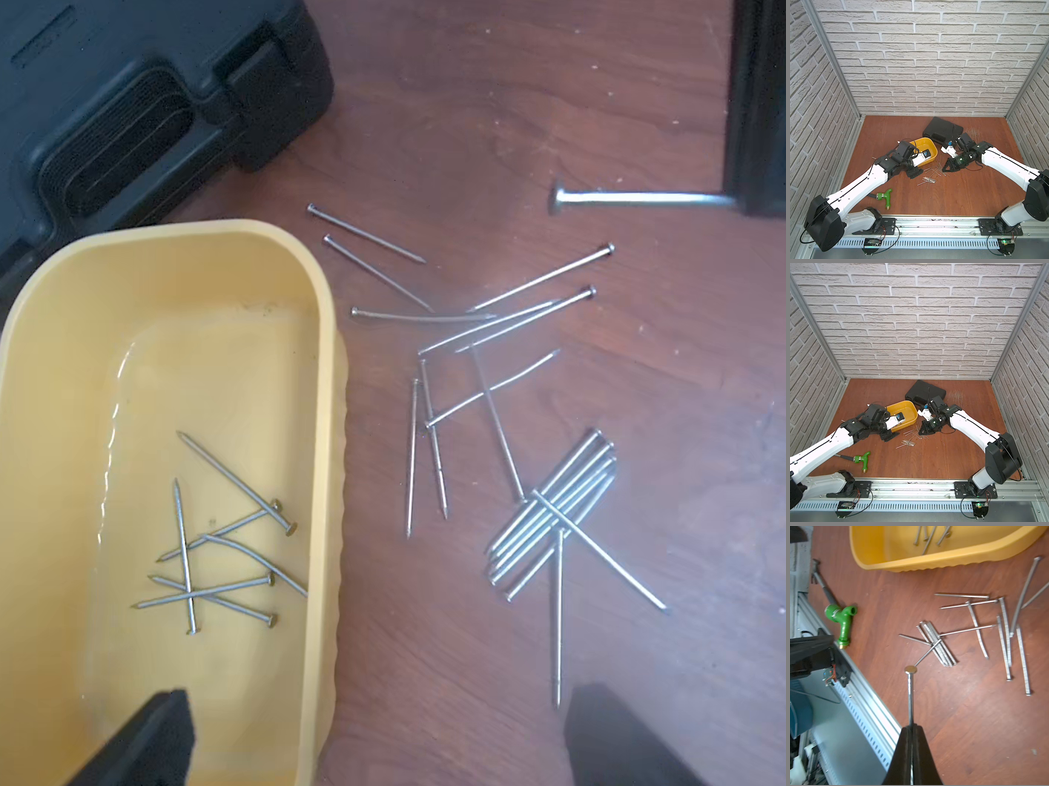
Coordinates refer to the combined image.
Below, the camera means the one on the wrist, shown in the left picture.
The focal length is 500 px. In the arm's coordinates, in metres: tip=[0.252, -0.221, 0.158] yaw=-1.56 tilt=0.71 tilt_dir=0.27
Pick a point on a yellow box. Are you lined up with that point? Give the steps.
Yellow box: at (5, 503)
Going straight down, the gripper lands at: (451, 605)
Offset right in the picture ≈ -0.195 m
Offset up in the picture ≈ 0.044 m
Picture right, in the arm's axes = (cos(yaw), sin(yaw)) = (cos(-1.56), sin(-1.56)) = (0.011, -1.000)
Picture up, in the arm's axes = (-sin(yaw), cos(yaw)) = (1.000, 0.011)
Move = offset right × picture right + offset up × picture up = -0.195 × (0.011, -1.000) + 0.044 × (1.000, 0.011) = (0.042, 0.195) m
New position = tip + move = (0.252, -0.221) + (0.042, 0.195) = (0.294, -0.026) m
Length of the move = √(0.042² + 0.195²) = 0.199 m
Lined up (within 0.02 m)? 0.199 ≥ 0.02, so no
